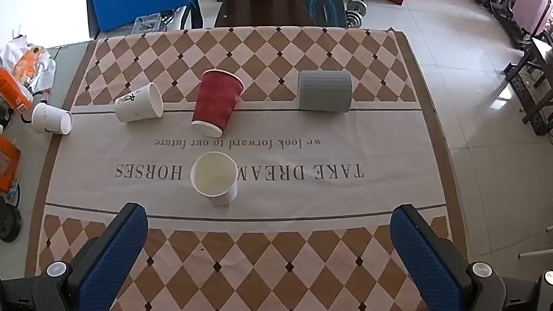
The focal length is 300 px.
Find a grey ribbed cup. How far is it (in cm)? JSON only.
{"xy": [325, 91], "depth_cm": 55.8}
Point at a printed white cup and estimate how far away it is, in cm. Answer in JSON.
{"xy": [139, 103], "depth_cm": 55.3}
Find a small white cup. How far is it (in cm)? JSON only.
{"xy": [51, 119], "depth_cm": 53.7}
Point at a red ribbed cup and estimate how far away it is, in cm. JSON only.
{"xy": [216, 103], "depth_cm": 54.7}
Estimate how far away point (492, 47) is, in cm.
185.0
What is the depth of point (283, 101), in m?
0.633
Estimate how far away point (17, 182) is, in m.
0.510
